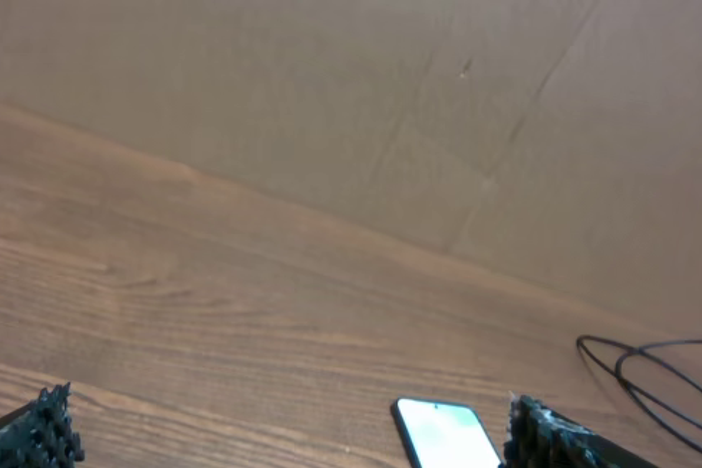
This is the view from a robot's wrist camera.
1. What's the left-right and up-down distance between where the gripper is pointing and the phone, in cm?
11.3 cm right; 19.9 cm down
